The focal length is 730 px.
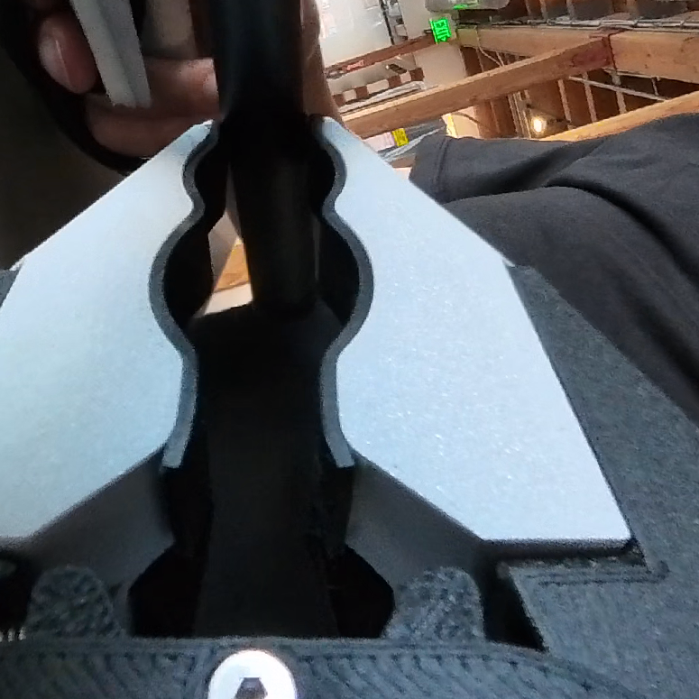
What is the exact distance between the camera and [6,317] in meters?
0.085

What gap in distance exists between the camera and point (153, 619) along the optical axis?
0.607ft

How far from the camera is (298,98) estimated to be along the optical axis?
0.120 m

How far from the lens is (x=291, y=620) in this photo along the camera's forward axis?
0.211 meters

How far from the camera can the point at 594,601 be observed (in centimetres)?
6.8

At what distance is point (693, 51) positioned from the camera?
11.431 ft

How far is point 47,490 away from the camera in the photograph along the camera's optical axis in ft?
0.229

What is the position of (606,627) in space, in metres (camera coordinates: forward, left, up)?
(0.066, -0.020, -0.020)

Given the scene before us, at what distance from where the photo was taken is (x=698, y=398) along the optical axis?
246 millimetres

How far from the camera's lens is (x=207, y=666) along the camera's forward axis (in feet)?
0.188
